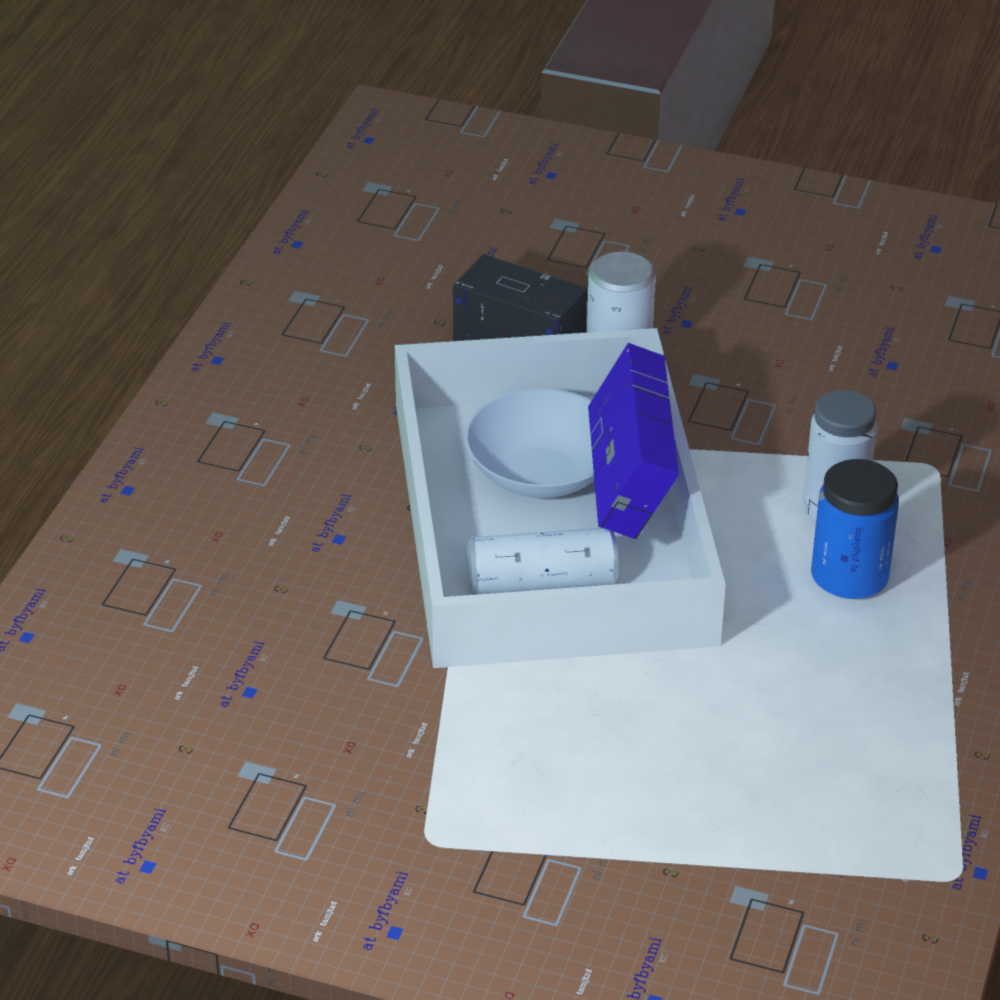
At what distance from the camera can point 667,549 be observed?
2547 millimetres

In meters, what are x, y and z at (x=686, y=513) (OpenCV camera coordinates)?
(0.173, 0.013, 2.523)

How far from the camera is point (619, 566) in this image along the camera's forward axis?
2529 millimetres

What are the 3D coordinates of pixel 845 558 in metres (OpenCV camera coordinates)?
(0.313, 0.053, 2.463)

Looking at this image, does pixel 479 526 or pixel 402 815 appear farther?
pixel 479 526

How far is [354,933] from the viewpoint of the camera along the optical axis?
2.193 m

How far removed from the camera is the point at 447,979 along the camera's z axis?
2.157 m

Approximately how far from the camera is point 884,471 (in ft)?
8.066

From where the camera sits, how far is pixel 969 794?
2.314m

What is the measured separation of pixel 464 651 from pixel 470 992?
1.220 feet

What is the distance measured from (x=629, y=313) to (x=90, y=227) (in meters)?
1.602

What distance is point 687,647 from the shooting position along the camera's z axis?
8.031ft

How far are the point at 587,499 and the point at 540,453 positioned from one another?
0.078 metres

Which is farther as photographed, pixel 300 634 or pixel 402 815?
pixel 300 634

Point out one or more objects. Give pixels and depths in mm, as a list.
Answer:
- jar (855, 529): 2439 mm
- box (515, 303): 2721 mm

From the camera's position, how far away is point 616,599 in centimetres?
239.9

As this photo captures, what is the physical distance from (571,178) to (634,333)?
0.398m
